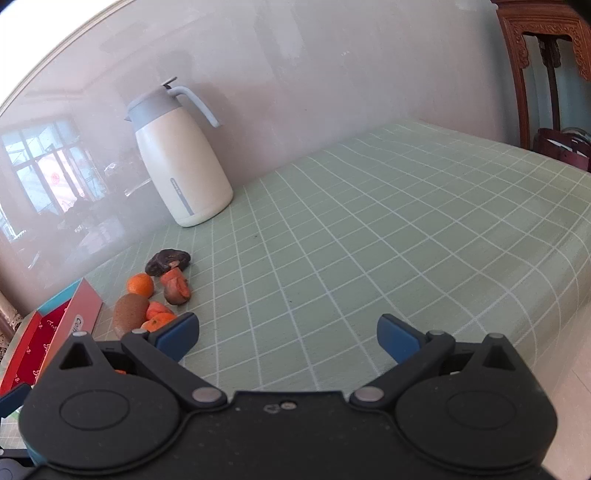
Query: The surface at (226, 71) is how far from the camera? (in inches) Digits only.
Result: 18.4
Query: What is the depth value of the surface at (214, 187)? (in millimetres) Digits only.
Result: 468
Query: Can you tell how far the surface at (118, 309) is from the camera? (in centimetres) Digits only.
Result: 25.9
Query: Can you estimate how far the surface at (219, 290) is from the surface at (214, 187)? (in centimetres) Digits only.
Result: 23.9
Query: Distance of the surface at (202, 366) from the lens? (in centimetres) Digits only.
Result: 21.2
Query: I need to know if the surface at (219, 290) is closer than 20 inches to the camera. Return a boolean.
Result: True
